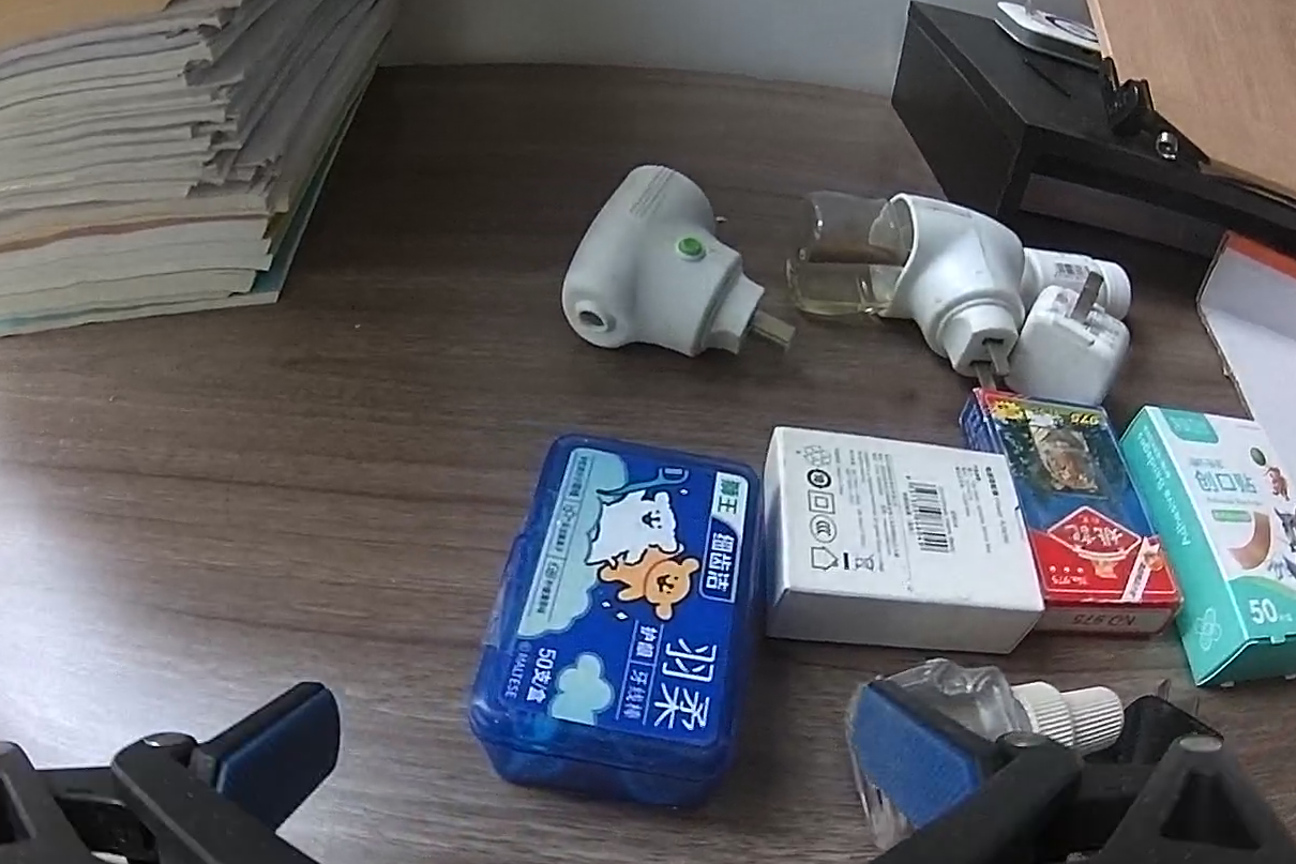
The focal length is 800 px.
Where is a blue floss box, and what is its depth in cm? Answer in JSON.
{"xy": [619, 612], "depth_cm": 17.9}
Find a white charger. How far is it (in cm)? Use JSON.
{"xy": [1069, 345], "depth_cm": 24.5}
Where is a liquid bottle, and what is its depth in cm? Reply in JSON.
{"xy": [845, 289], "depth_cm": 28.3}
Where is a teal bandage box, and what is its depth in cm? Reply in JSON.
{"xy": [1240, 543], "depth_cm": 19.6}
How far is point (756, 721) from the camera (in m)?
0.197
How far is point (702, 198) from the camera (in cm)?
26.0
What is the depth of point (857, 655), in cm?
20.8
